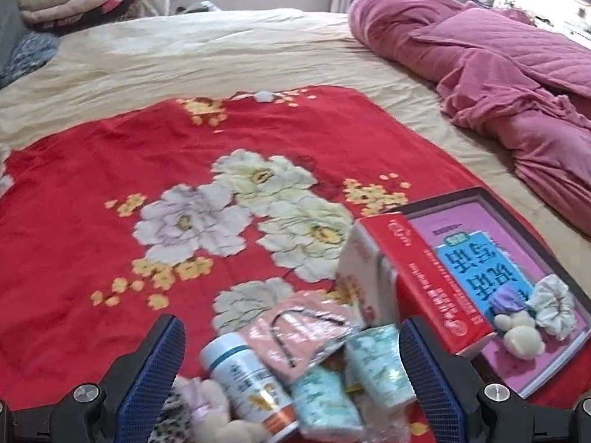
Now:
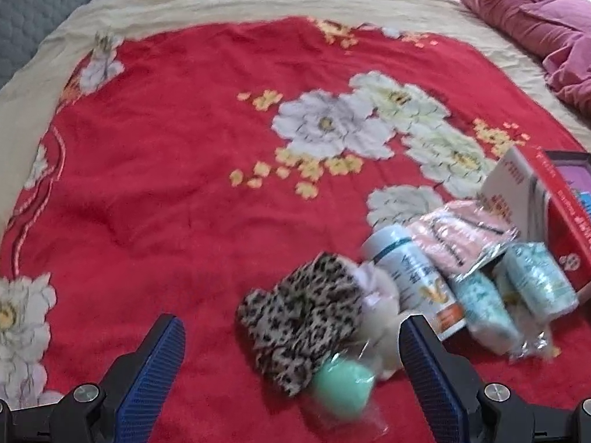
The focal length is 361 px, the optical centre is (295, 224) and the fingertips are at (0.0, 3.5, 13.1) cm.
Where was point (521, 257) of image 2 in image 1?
[359, 350]
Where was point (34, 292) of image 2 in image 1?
out of view
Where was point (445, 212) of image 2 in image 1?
[289, 306]
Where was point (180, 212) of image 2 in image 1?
[54, 336]
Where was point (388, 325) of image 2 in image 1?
[217, 435]
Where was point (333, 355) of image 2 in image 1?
out of view
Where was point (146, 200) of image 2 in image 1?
[28, 327]
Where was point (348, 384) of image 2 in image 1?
out of view
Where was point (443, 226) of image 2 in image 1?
[281, 325]
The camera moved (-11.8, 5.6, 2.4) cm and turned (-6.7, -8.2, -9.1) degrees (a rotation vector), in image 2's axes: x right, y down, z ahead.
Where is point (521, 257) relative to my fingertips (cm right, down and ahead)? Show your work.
In image 1: (359, 350)
Lens distortion: too large to triangulate
Estimated depth ~ 27.6 cm
Right of the camera ~ 20.2 cm
Down from the camera ~ 2.9 cm
From the fingertips = (right, down, depth) - fingertips = (20.2, 2.9, 27.6) - (0.0, 3.5, 13.1) = (20.2, -0.6, 14.5) cm
Between the fingers? no
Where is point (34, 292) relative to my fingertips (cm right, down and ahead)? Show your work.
In image 1: out of view, so can't triangulate
Estimated depth ~ 25.3 cm
Right of the camera ~ -23.2 cm
Down from the camera ~ 6.0 cm
From the fingertips = (right, down, depth) - fingertips = (-23.2, 6.0, 25.3) - (0.0, 3.5, 13.1) = (-23.2, 2.5, 12.2) cm
Between the fingers? no
